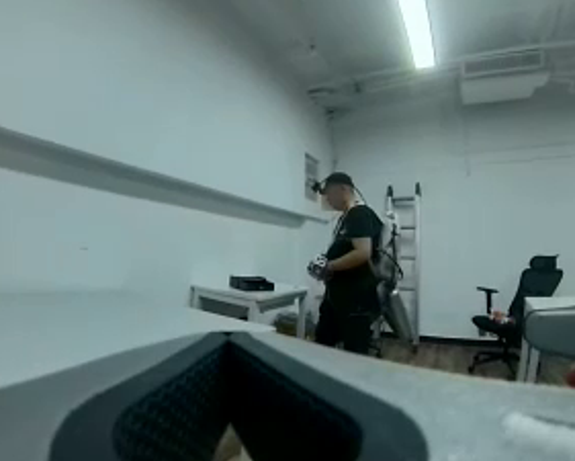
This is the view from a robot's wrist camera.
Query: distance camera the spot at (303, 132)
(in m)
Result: ~3.49 m
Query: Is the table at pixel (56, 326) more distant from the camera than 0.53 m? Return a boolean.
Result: True
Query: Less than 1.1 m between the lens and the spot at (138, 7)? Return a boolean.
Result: False
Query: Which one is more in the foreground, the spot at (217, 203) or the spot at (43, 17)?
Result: The spot at (43, 17)
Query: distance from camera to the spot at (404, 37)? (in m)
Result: ~2.90 m
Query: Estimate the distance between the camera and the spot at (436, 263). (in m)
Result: ~3.66 m
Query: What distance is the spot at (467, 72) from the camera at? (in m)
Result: ~2.88 m
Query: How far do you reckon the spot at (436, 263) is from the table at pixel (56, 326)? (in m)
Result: ~3.77 m
